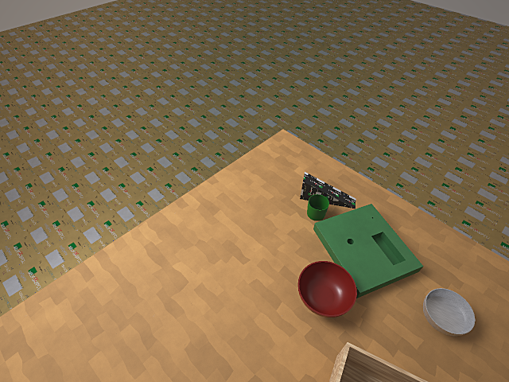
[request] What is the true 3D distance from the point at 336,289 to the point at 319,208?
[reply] 25.1 centimetres
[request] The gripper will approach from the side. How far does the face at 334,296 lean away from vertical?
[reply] 85 deg
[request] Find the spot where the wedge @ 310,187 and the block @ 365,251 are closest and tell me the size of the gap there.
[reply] 1.8 centimetres
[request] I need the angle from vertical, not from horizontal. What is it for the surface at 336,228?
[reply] 90 deg
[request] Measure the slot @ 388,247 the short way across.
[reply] 3.8 centimetres
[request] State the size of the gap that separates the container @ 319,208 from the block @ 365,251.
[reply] 1.7 centimetres
